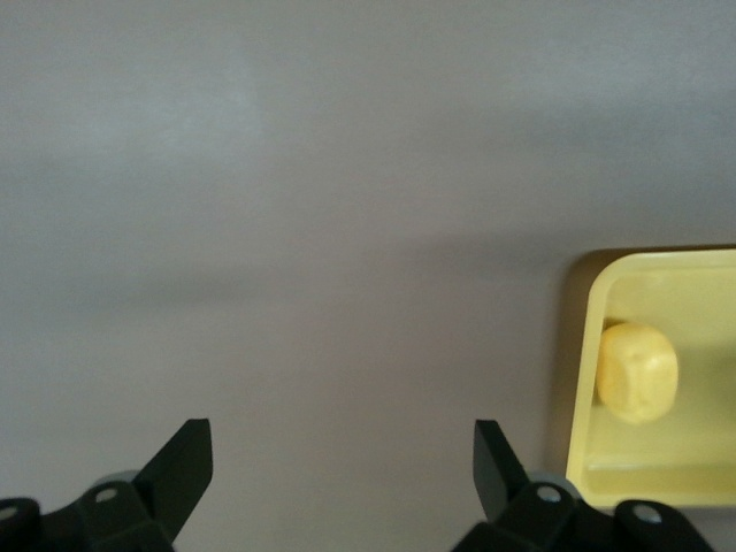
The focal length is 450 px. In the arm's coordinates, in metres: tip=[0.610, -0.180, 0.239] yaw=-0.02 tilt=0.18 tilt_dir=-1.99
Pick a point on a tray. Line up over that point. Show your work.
Tray: pixel (583, 382)
Spot straight below the gripper: (378, 283)
Offset right in the picture ≈ 0.186 m
Offset up in the picture ≈ -0.089 m
Picture right, in the arm's axes = (cos(yaw), sin(yaw)) = (cos(-0.02), sin(-0.02)) = (1.000, -0.020)
Picture up, in the arm's axes = (-sin(yaw), cos(yaw)) = (0.020, 1.000)
Move = offset right × picture right + offset up × picture up = 0.186 × (1.000, -0.020) + (-0.089) × (0.020, 1.000) = (0.184, -0.093) m
Target = tip + move = (0.610, -0.180) + (0.184, -0.093) = (0.794, -0.273) m
Length of the move = √(0.184² + (-0.093)²) = 0.206 m
Lined up before the move (within 0.02 m)? 0.206 ≥ 0.02, so no
